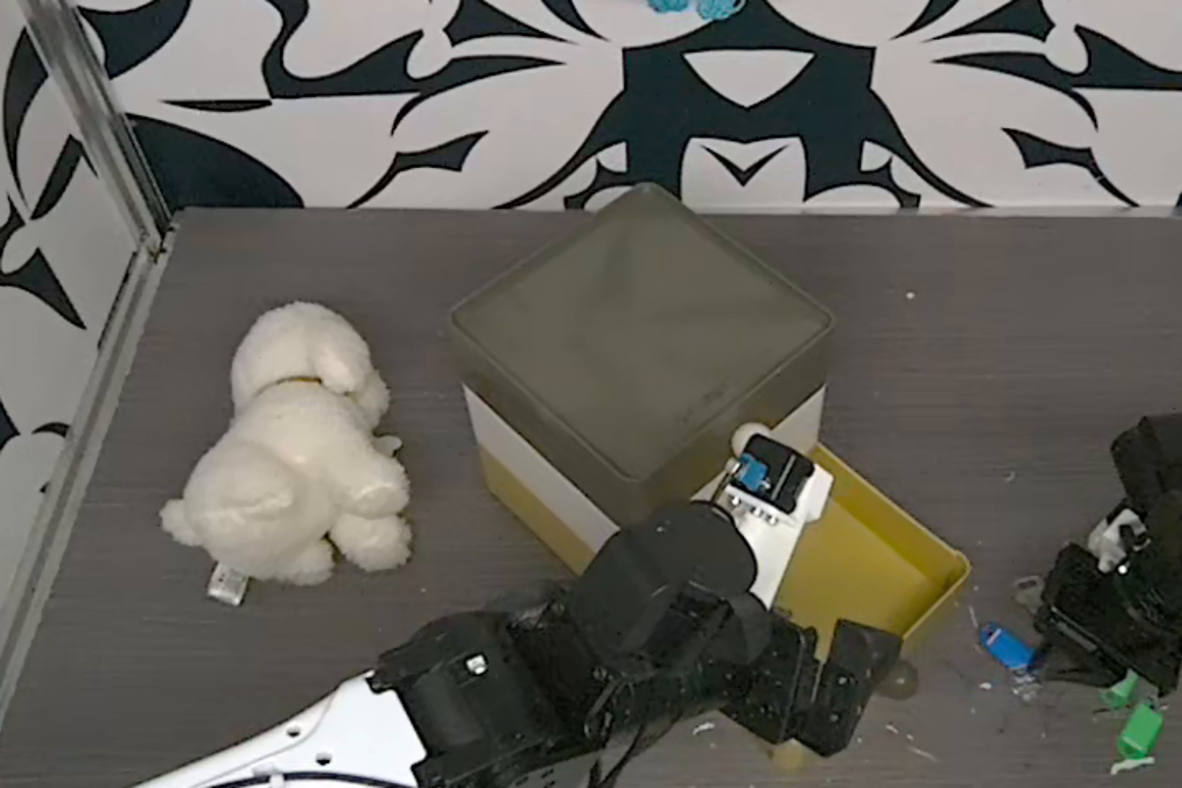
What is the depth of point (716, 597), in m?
0.531
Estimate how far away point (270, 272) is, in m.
1.202
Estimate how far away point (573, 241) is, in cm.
92.2
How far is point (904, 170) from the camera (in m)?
1.233
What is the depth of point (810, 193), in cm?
125.4
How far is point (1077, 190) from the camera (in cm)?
126.0
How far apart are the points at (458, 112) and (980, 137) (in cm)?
50.2
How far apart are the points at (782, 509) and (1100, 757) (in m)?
0.418
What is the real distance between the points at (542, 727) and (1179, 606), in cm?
45.2
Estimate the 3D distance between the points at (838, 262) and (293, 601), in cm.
60.5
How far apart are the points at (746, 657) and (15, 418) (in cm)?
76.2
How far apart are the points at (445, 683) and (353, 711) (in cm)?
3.8
